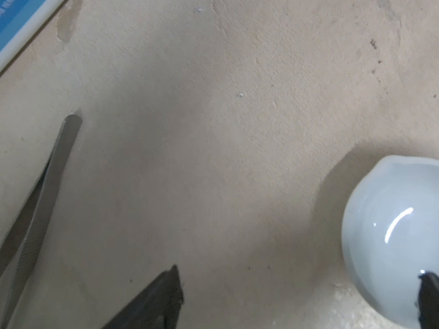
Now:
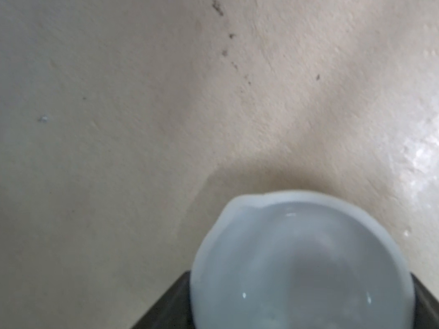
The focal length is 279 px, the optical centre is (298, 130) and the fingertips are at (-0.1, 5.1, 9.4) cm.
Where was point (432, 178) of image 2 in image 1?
out of view
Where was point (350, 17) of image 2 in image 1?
out of view
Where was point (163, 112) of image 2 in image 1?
[324, 103]
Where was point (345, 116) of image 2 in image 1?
out of view
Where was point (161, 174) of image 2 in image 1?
[312, 144]
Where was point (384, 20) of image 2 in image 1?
out of view
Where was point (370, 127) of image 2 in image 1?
out of view
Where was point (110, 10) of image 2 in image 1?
[303, 35]
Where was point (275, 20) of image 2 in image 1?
[410, 56]
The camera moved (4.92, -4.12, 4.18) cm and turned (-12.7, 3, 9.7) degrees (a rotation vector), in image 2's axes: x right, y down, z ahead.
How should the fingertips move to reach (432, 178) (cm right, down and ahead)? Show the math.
In image 1: out of view, so can't triangulate
Depth ≈ 9.8 cm
Right of the camera = (x - centre x) * depth / focal length = (432 - 298) * 9.8 / 279 = 4.7 cm
Down from the camera = (y - centre y) * depth / focal length = (178 - 130) * 9.8 / 279 = 1.7 cm
From the fingertips = (right, down, depth) - fingertips = (4.7, 1.7, 9.8) - (-0.1, 5.1, 9.4) = (4.8, -3.4, 0.4) cm
Would the fingertips close on that exact spot? no
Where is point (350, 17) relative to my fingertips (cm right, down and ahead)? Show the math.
In image 1: out of view, so can't triangulate
Depth ≈ 9.2 cm
Right of the camera ≈ 1.7 cm
Down from the camera ≈ -3.5 cm
From the fingertips = (right, down, depth) - fingertips = (1.7, -3.5, 9.2) - (-0.1, 5.1, 9.4) = (1.8, -8.6, -0.2) cm
Would the fingertips close on that exact spot? no
